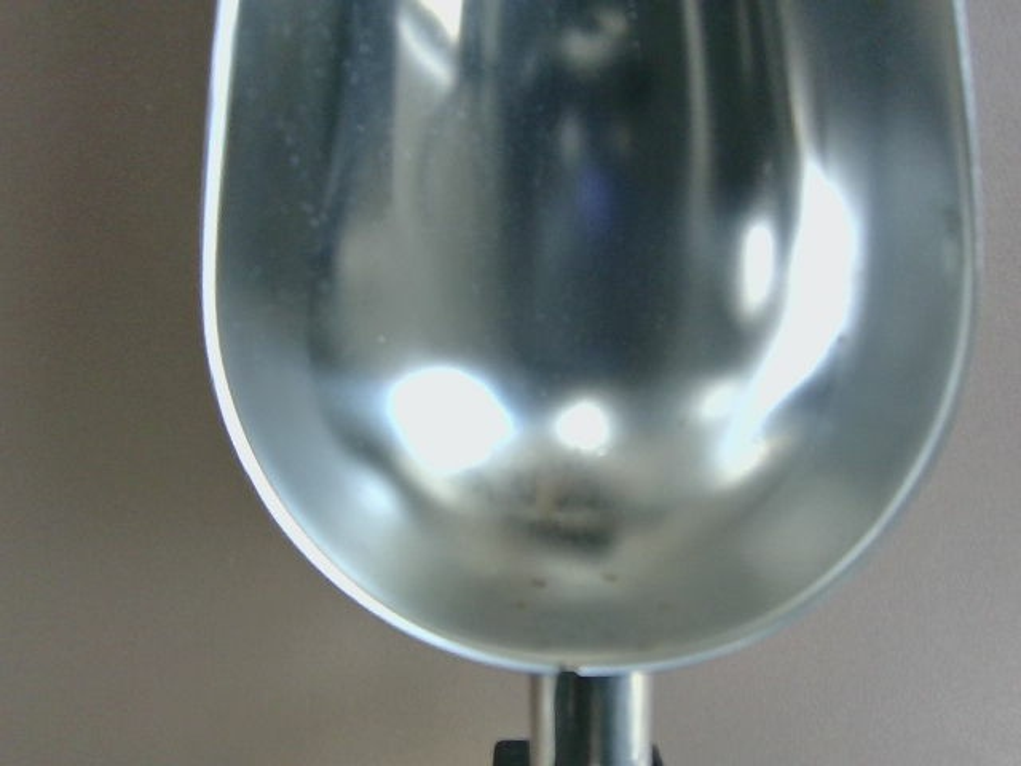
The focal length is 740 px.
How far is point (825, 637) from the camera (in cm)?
18.7
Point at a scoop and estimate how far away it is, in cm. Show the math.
Location: (591, 288)
Endpoints: (216, 383), (959, 383)
Size in pixels = 959 - 216 = 743 px
Real size: about 13.2 cm
Depth = focal length * real size / size in pixels = 740 * 13.2 / 743 = 13.1 cm
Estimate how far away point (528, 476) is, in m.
0.13
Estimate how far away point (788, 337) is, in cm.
13.6
